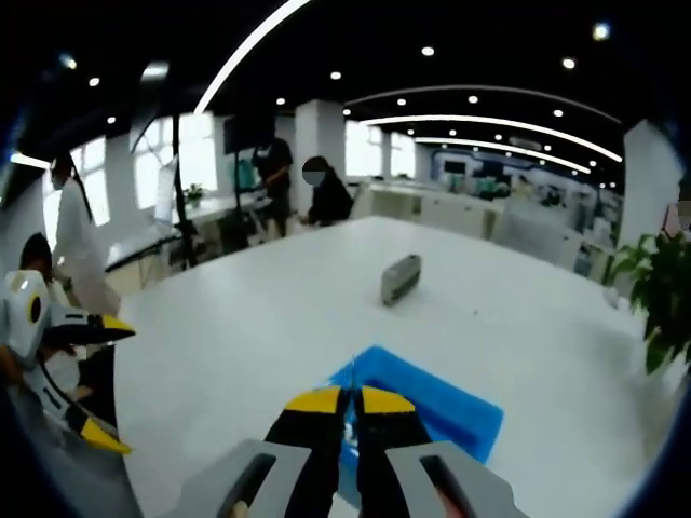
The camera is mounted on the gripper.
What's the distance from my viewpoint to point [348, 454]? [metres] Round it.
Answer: Close to 0.15 m.
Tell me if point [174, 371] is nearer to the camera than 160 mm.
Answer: no
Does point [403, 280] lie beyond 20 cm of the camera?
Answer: yes
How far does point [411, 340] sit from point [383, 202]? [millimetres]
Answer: Roughly 3085 mm.
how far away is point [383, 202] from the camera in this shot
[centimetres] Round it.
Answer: 317 cm.
